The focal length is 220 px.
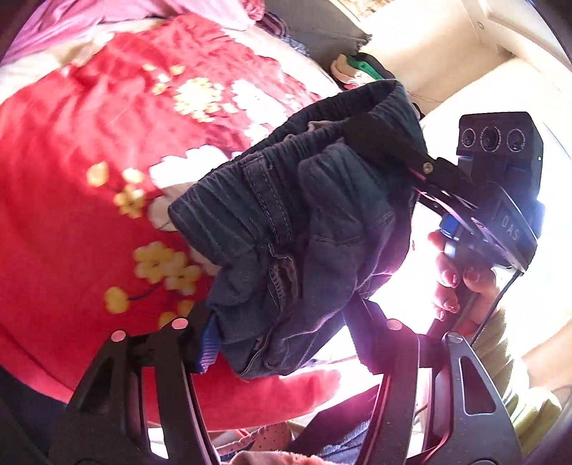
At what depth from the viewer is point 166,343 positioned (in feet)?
0.205

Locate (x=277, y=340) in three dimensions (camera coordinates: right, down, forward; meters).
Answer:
(-0.004, 0.056, 0.100)

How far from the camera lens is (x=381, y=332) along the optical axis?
71 millimetres

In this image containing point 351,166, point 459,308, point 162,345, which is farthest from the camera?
point 459,308

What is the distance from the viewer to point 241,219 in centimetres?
9.3

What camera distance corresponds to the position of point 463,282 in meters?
0.131

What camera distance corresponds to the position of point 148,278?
0.132 m

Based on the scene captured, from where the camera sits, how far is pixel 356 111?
11.2cm

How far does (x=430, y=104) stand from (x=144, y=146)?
2624 millimetres

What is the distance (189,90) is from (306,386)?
1.233 feet

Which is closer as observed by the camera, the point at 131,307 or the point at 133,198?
the point at 131,307

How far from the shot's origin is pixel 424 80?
6.139ft

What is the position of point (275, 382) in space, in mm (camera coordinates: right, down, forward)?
(-8, 132, 156)

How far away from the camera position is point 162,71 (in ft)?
0.683

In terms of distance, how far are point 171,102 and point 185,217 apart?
21.2 centimetres

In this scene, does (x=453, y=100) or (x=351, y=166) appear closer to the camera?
(x=351, y=166)

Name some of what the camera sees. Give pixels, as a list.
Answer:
- red floral blanket (89, 179)

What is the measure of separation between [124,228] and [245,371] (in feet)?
0.418
